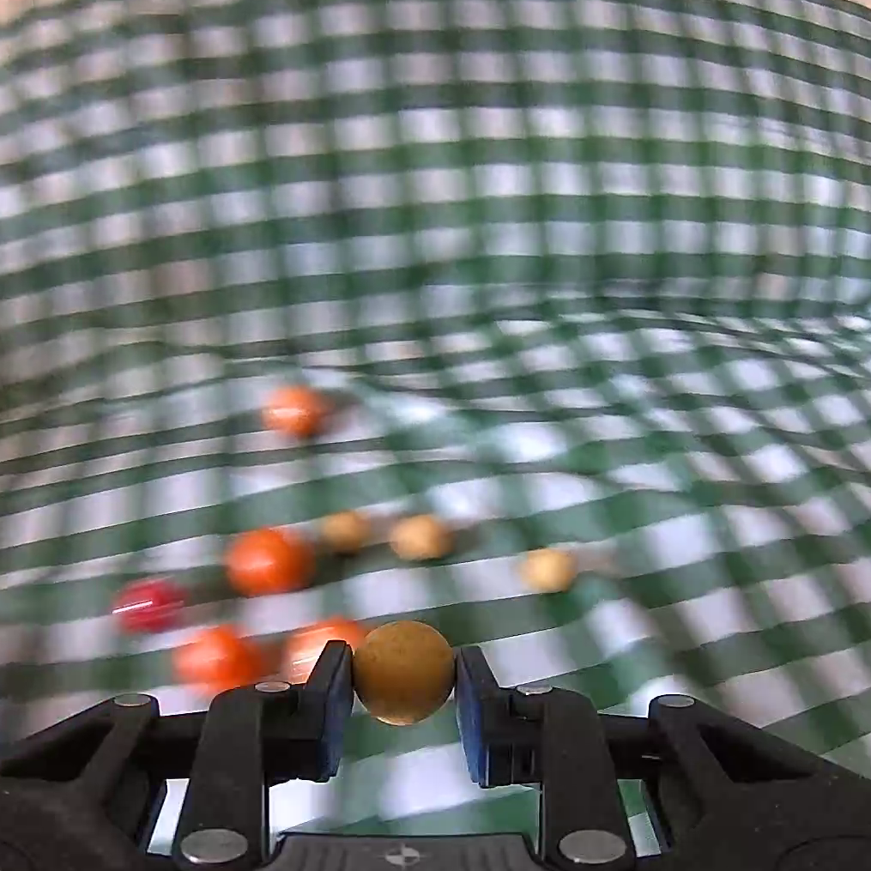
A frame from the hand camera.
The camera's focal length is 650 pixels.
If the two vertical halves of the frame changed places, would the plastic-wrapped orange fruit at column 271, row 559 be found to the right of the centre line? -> yes
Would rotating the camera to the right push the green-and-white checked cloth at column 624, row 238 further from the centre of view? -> no
